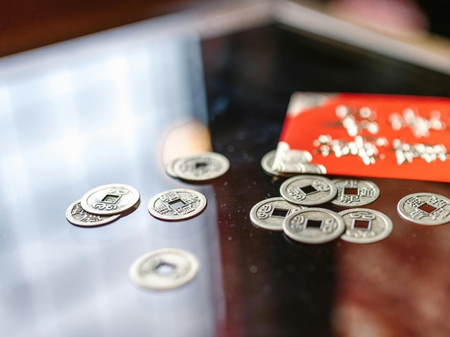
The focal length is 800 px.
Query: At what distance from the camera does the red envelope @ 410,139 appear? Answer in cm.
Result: 34.5 cm
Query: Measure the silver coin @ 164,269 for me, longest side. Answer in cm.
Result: 2.4 cm
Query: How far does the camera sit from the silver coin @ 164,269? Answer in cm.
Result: 27.3 cm
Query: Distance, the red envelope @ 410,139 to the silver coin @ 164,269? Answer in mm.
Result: 129 mm
